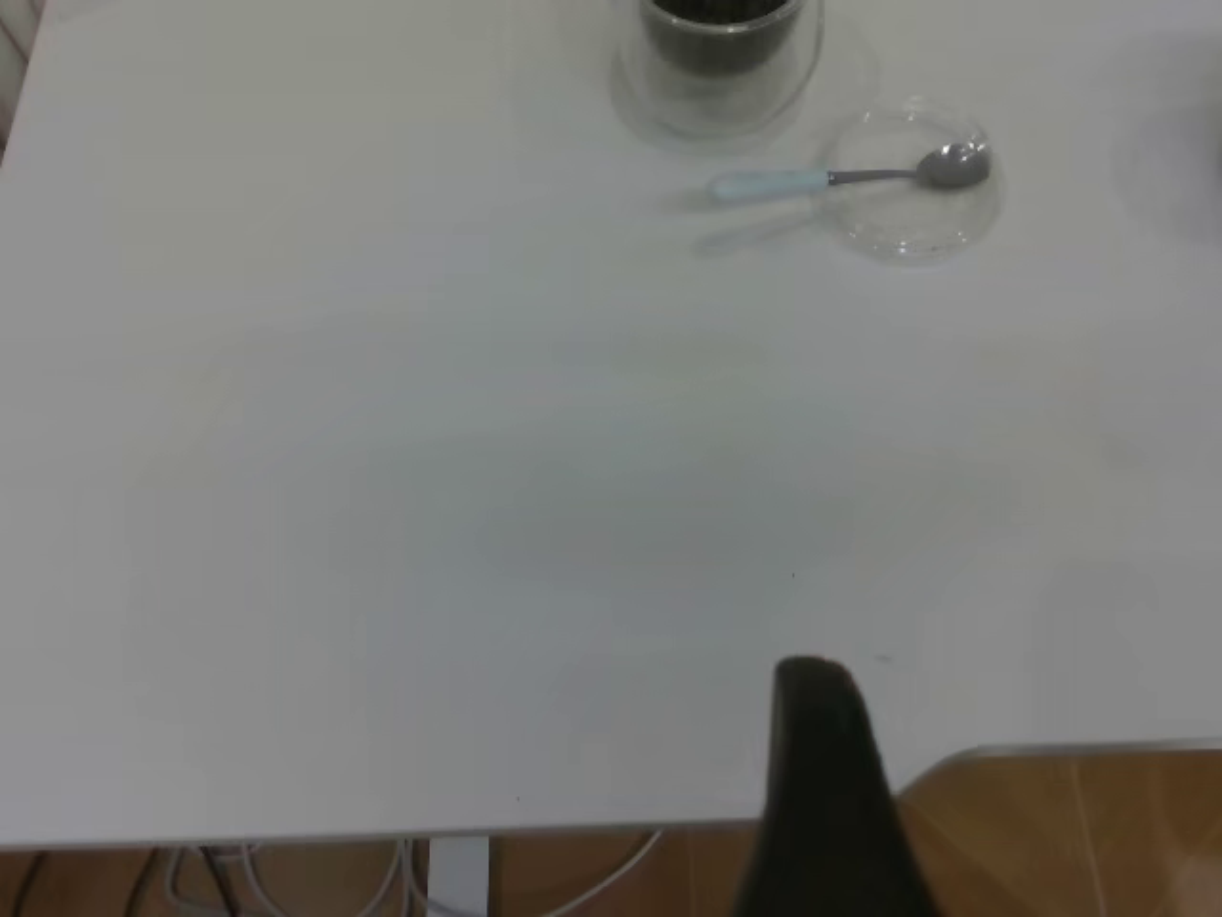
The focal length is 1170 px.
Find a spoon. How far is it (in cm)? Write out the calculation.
Pixel: (961, 163)
Edges: (709, 193), (990, 162)
Size in pixels = √((990 - 709)² + (193 - 162)²) = 283 px
Real size ≈ 13.8 cm
Depth = focal length × real size / size in pixels = 1170 × 13.8 / 283 = 57.1 cm
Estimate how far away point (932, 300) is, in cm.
54.9
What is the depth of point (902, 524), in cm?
50.3
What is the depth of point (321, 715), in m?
0.478
